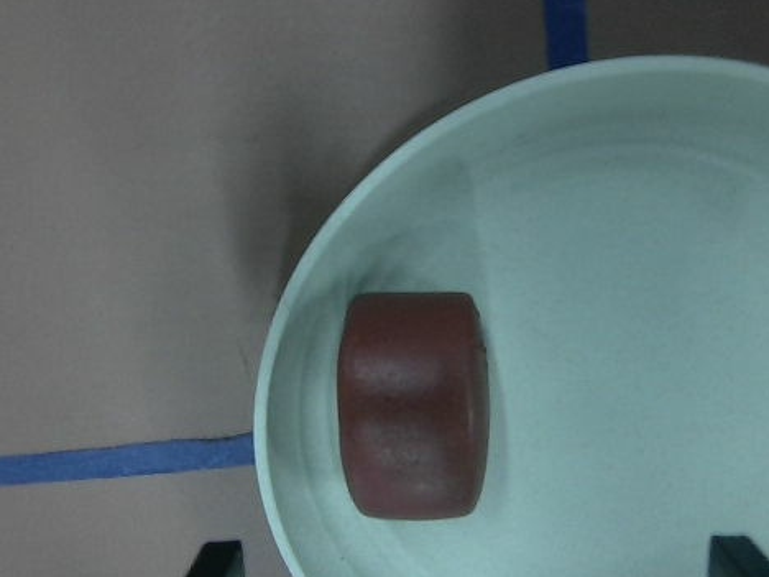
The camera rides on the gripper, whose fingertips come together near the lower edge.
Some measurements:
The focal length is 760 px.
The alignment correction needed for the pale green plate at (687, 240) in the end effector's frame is 6.2 cm to the right and 6.4 cm up.
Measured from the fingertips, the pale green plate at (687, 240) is 10.2 cm away.
